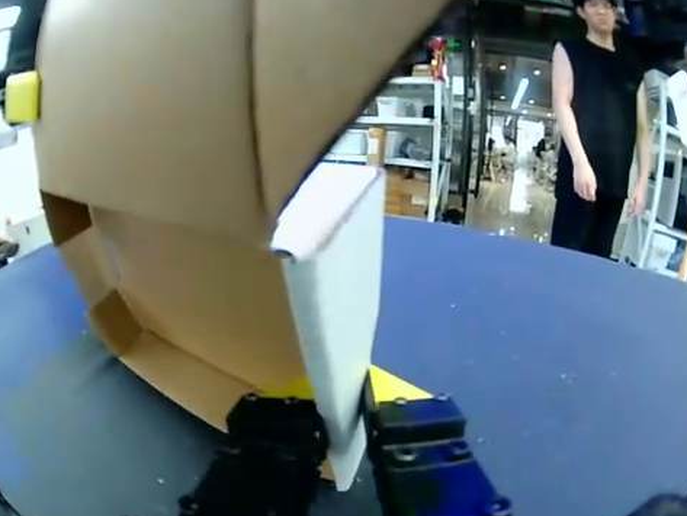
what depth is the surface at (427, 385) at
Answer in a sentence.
The surface at (427, 385) lies at roughly 185 mm from the camera.

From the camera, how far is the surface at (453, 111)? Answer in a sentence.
The z-distance from the camera to the surface at (453, 111) is 2386 mm.

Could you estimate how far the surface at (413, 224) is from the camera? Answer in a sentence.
From the lens, the surface at (413, 224) is about 527 mm away.

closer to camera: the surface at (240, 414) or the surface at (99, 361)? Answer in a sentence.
Looking at the surface at (240, 414) and the surface at (99, 361), the camera sits closer to the surface at (240, 414).

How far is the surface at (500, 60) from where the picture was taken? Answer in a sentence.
From the viewpoint of this photo, the surface at (500, 60) is 3604 mm away.

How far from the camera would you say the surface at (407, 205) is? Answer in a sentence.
From where the picture was taken, the surface at (407, 205) is about 2645 mm away.

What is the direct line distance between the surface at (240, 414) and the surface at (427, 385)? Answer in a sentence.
The distance from the surface at (240, 414) to the surface at (427, 385) is 144 mm.

